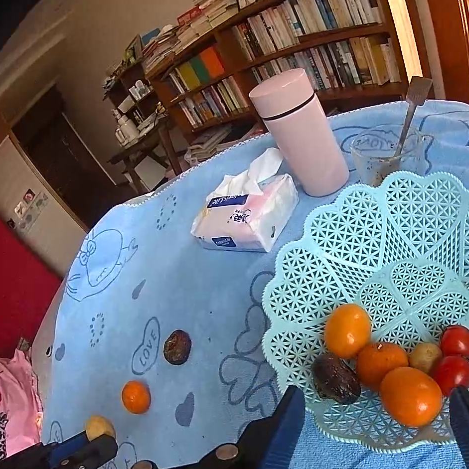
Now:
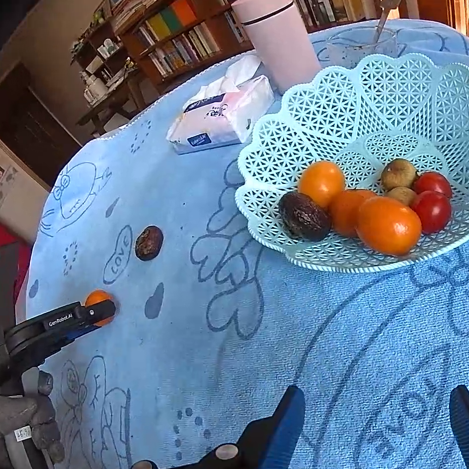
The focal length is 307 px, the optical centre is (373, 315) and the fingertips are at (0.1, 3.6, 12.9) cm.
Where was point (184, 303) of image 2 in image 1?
[215, 420]
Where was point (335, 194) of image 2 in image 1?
[361, 346]
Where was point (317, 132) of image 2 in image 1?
[341, 259]
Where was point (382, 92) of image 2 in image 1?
[408, 214]
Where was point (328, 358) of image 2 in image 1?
out of view
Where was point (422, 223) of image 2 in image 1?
[445, 395]
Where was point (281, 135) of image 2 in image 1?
[305, 264]
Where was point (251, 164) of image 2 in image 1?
[276, 301]
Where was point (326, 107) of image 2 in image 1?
[350, 230]
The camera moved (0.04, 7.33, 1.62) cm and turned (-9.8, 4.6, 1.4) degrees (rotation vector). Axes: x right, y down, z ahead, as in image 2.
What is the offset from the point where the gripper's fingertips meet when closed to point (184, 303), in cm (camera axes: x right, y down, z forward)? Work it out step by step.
Same point in image 1: (215, 420)
Lens distortion: too large to triangulate
Depth by eye ~ 24.1 cm
Right of the camera ~ -17.3 cm
Down from the camera ~ -1.1 cm
From the fingertips = (right, down, depth) - fingertips = (-17.3, -1.1, 24.1) - (0.1, 3.6, 12.9) = (-17.4, -4.7, 11.2) cm
Between the fingers? no
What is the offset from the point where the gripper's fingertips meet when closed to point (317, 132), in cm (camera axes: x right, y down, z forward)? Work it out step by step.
Same point in image 1: (341, 259)
Lens distortion: too large to triangulate
Depth by eye ~ 24.3 cm
Right of the camera ~ -5.2 cm
Down from the camera ~ -16.9 cm
From the fingertips = (right, down, depth) - fingertips = (-5.2, -16.9, 24.3) - (0.1, 3.6, 12.9) = (-5.3, -20.5, 11.4) cm
Between the fingers? no
